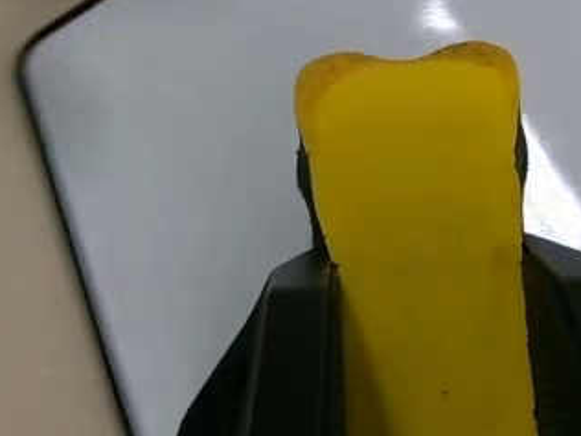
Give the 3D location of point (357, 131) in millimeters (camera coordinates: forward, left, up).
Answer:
(94, -9, 11)

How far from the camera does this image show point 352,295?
9.2 cm

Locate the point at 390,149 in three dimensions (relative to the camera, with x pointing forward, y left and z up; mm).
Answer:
(93, -13, 9)

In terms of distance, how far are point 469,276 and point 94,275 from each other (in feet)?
0.469

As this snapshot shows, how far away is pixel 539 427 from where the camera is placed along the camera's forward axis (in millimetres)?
87

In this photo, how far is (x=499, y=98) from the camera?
0.304 ft

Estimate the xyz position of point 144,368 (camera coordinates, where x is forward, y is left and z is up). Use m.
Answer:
(0.197, 0.038, -0.040)

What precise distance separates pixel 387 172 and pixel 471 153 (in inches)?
0.44

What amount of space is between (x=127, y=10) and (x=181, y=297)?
9.4cm

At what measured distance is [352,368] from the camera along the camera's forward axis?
9.1cm

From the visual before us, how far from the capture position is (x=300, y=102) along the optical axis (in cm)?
9.9

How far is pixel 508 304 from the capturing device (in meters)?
0.090

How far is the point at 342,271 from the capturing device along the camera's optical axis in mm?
92

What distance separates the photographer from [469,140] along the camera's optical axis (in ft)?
0.302

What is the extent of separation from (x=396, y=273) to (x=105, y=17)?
17.3 cm

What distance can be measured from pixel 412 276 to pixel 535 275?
0.015 m

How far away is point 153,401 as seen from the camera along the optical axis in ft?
0.635

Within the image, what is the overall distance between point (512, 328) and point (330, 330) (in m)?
0.026
